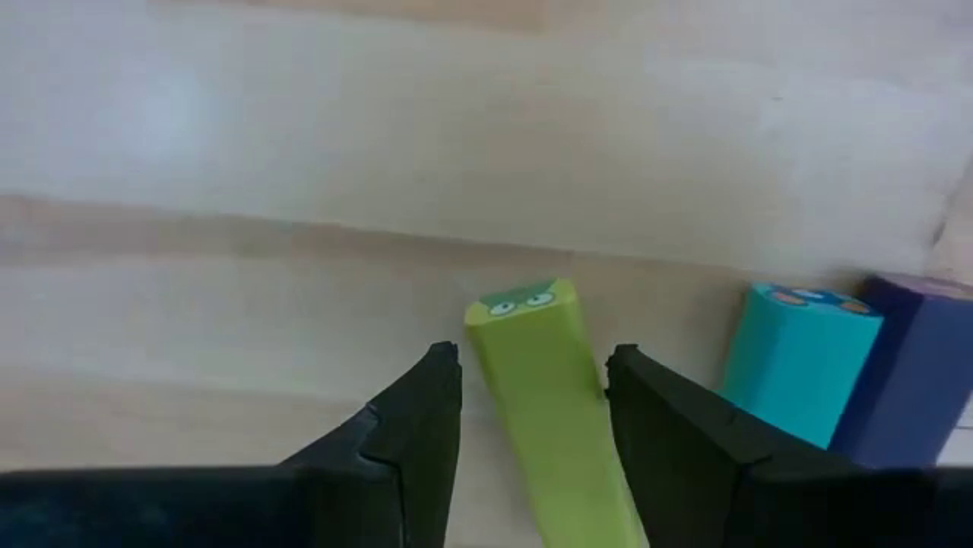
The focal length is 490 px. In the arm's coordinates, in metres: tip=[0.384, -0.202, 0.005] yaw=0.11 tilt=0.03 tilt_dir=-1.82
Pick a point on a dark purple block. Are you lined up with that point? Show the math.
Dark purple block: at (914, 387)
Where the gripper would land: (536, 364)
Offset right in the image ≈ 0.080 m
Offset up in the image ≈ -0.003 m
Image right, in the arm's axes = (cos(yaw), sin(yaw)) = (cos(0.11), sin(0.11)) = (0.994, 0.110)
Image up, in the arm's axes = (-sin(yaw), cos(yaw)) = (-0.110, 0.994)
Move = offset right × image right + offset up × image up = 0.080 × (0.994, 0.110) + (-0.003) × (-0.110, 0.994) = (0.080, 0.006) m
Target = tip + move = (0.384, -0.202) + (0.080, 0.006) = (0.464, -0.196) m
Distance to move = √(0.080² + 0.006²) = 0.080 m
Lined up (within 0.02 m)? 0.080 ≥ 0.02, so no
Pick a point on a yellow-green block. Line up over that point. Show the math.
Yellow-green block: at (525, 326)
Where the gripper would land: (536, 364)
Offset right in the image ≈ -0.003 m
Offset up in the image ≈ 0.011 m
Image right, in the arm's axes = (cos(yaw), sin(yaw)) = (cos(0.11), sin(0.11)) = (0.994, 0.110)
Image up, in the arm's axes = (-sin(yaw), cos(yaw)) = (-0.110, 0.994)
Move = offset right × image right + offset up × image up = -0.003 × (0.994, 0.110) + 0.011 × (-0.110, 0.994) = (-0.004, 0.011) m
Target = tip + move = (0.384, -0.202) + (-0.004, 0.011) = (0.380, -0.191) m
Distance to move = √((-0.004)² + 0.011²) = 0.012 m
Lined up before moving (within 0.02 m)? 0.012 < 0.02, so yes
